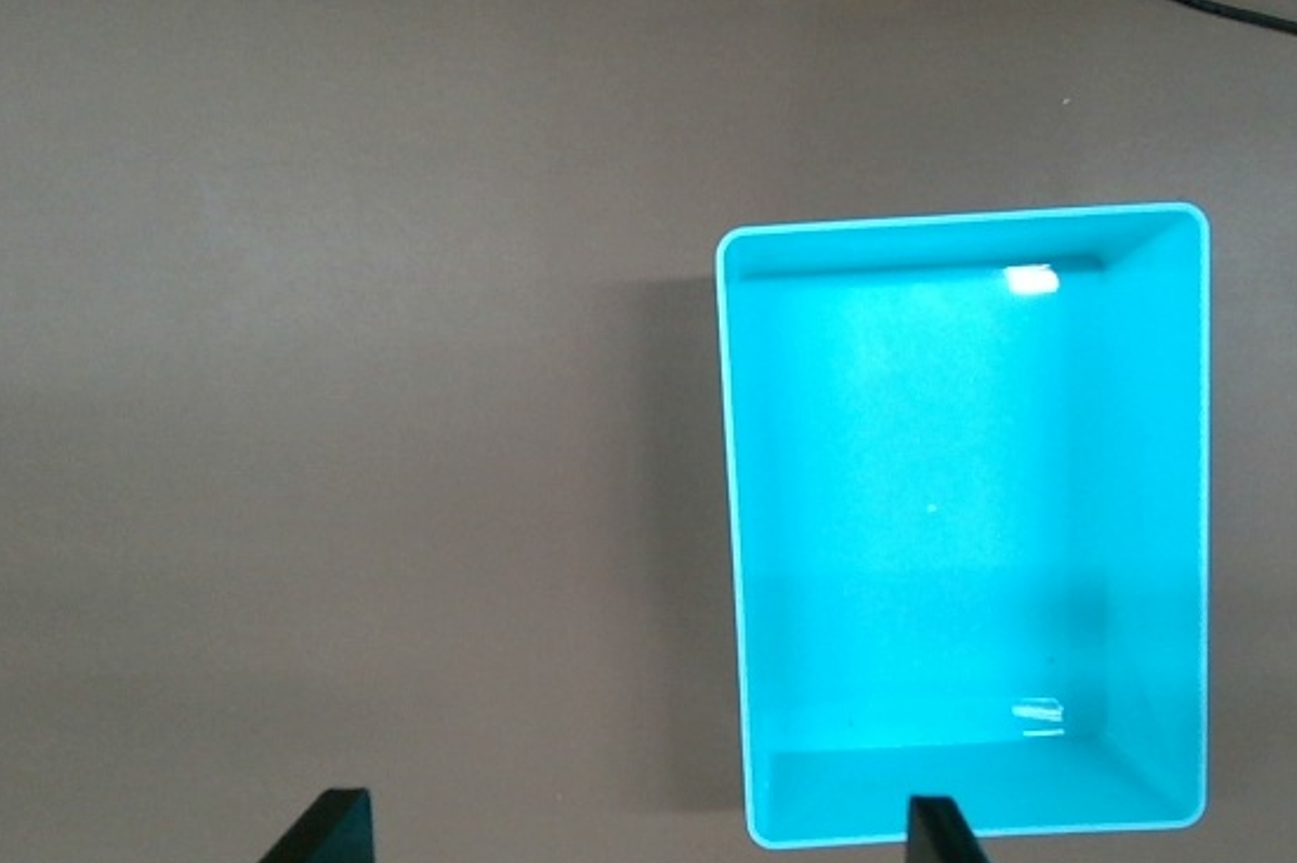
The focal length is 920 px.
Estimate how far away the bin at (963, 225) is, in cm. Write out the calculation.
True span ~ 31.0 cm
Edge pixels: (960, 216), (992, 835)
Apparent span = sqrt((992 - 960)**2 + (835 - 216)**2) = 620 px
Depth = focal length * true span / apparent span = 920 * 31.0 / 620 = 46.0 cm
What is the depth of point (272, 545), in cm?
56.4
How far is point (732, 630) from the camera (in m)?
0.56
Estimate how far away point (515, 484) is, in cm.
55.7
